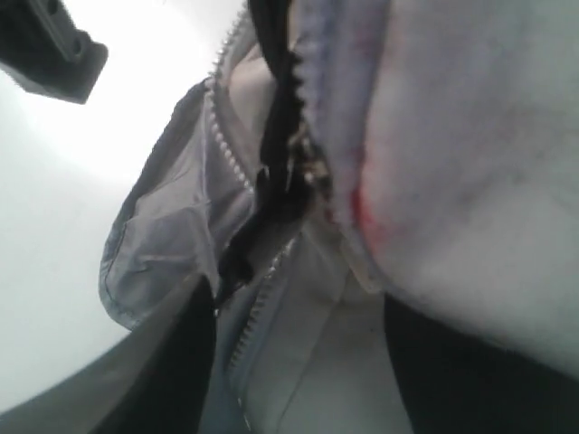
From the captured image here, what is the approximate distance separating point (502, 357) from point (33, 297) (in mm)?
377

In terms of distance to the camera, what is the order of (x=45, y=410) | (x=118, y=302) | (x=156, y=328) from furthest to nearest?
(x=118, y=302) → (x=156, y=328) → (x=45, y=410)

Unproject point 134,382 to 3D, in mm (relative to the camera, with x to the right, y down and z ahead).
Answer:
(-24, 29, 71)

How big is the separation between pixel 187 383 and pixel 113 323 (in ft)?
0.792

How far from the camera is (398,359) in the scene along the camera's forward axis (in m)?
0.109

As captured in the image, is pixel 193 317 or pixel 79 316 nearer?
pixel 193 317

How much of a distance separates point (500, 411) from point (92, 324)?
313mm

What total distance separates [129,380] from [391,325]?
66 mm

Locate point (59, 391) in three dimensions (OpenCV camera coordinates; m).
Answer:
(-0.035, 0.030, 0.070)

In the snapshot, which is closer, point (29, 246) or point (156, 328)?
point (156, 328)

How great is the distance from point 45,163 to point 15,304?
0.131 m

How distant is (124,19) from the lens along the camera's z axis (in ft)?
1.441

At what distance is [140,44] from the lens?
41.1 cm

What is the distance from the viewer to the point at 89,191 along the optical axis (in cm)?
37.4

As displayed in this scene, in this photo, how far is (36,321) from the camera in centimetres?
34.8

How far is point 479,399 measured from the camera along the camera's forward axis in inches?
2.54

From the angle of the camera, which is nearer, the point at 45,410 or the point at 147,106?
the point at 45,410

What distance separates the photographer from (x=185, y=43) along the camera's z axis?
0.379 m

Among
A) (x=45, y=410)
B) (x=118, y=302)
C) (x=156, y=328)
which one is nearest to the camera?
(x=45, y=410)

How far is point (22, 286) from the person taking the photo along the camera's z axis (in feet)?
1.219

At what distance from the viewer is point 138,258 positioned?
31.3cm

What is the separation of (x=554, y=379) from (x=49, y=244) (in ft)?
1.276

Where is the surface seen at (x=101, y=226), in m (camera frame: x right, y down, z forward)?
(-0.146, 0.023, 0.352)
